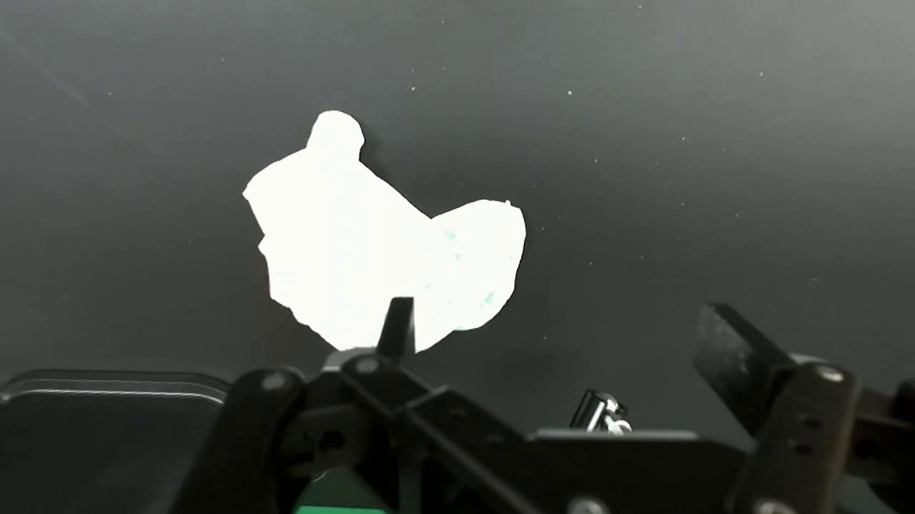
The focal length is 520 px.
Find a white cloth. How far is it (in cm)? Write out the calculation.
Pixel: (364, 243)
Edge pixels: (249, 181), (495, 314)
Span in the image = sqrt((495 - 249)^2 + (314 - 181)^2) = 280 px
Physical span ≈ 24.4 cm
Distance from the camera = focal length * physical span / span in the image = 520 * 24.4 / 280 = 45.3 cm
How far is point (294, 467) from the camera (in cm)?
11.0
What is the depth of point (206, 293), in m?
0.492
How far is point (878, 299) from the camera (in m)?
0.490
